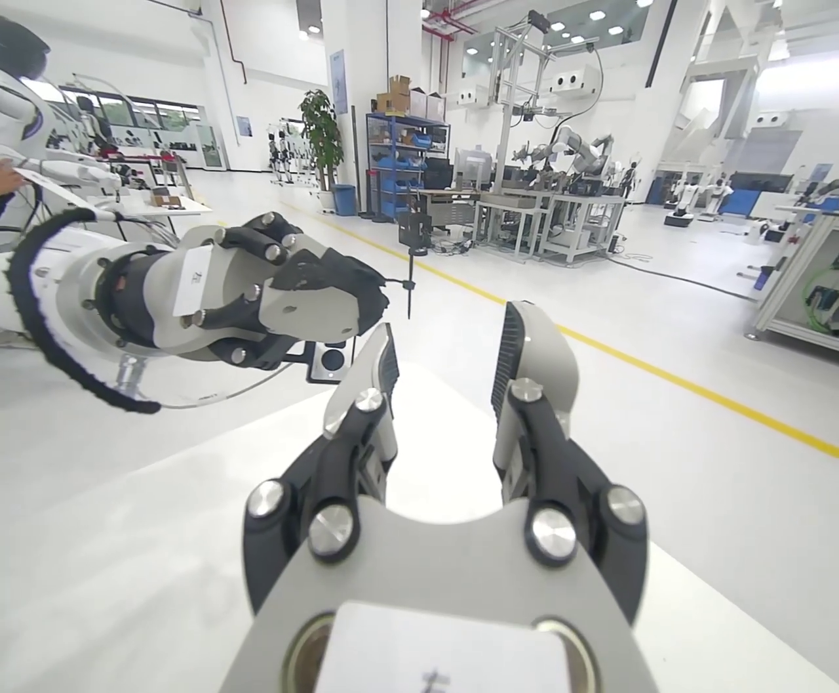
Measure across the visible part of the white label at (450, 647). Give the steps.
Physical size ≈ 3.4 cm
Edge pixels: (328, 647), (563, 647)
Apparent size = 563 - 328 = 235 px
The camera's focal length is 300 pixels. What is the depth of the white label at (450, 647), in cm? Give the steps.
Distance from the camera = focal length * physical size / apparent size = 300 * 3.4 / 235 = 4.3 cm
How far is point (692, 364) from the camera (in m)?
1.893
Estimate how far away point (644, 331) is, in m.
2.254
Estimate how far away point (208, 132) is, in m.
5.511
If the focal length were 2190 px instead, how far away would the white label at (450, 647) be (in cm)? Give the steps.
Distance from the camera = focal length * physical size / apparent size = 2190 * 3.4 / 235 = 31.7 cm
